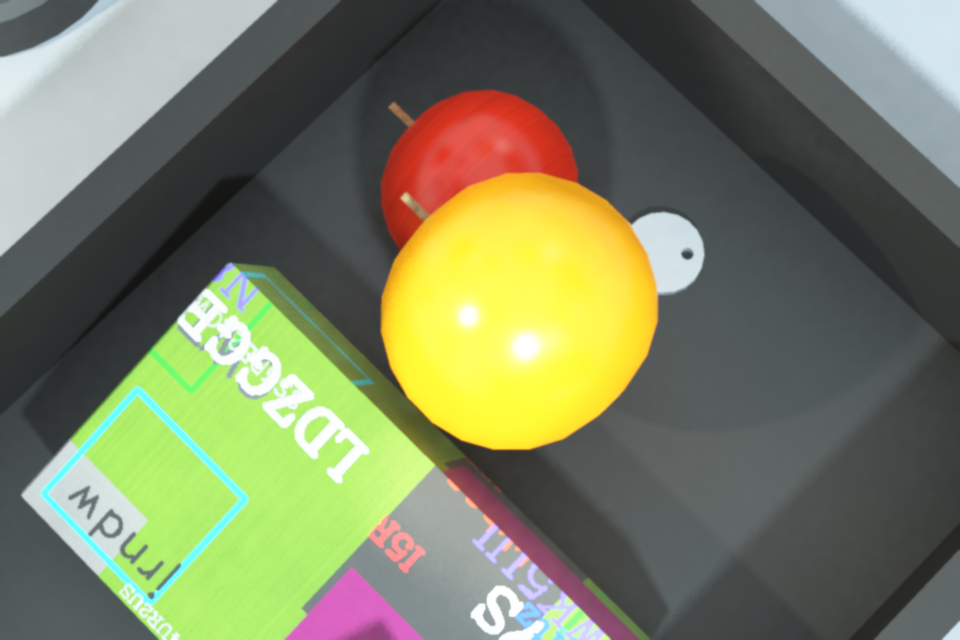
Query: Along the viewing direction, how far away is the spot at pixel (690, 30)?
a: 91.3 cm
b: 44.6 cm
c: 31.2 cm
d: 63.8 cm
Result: d
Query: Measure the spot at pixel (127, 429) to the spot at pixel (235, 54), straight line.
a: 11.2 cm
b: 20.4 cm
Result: a
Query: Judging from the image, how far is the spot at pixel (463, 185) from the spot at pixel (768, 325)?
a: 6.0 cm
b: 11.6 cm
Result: b
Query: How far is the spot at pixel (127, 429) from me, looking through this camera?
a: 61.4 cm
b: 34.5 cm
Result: a
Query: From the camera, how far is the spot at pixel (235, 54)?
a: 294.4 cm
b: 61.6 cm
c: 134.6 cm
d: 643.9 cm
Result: b
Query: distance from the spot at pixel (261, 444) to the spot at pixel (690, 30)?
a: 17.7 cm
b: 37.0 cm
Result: a
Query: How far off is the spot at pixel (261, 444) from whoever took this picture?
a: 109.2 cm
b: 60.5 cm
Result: b
